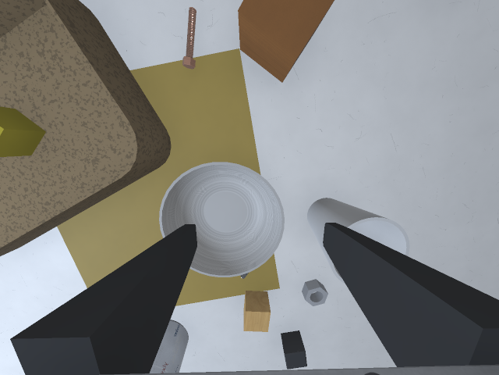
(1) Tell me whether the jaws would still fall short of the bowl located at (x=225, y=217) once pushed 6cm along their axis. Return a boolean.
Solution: true
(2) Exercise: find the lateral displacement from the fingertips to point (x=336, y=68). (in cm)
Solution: right: 9.9
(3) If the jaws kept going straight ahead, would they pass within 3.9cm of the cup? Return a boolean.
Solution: false
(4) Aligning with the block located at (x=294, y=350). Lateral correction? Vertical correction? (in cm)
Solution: right: 6.5; down: 25.6
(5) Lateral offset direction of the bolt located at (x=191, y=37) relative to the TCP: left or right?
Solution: left
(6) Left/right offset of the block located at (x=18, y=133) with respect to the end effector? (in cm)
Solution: left: 26.1
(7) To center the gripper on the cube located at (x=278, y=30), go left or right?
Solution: right
